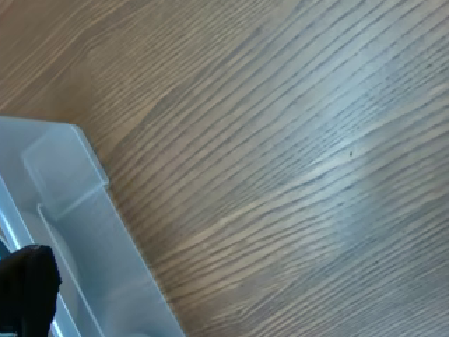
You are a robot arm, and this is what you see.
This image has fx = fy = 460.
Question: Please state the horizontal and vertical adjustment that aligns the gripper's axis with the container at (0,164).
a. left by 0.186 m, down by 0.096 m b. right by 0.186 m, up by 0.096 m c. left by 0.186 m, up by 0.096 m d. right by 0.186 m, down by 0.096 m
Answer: a

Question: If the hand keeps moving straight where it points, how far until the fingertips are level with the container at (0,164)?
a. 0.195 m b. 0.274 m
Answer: a

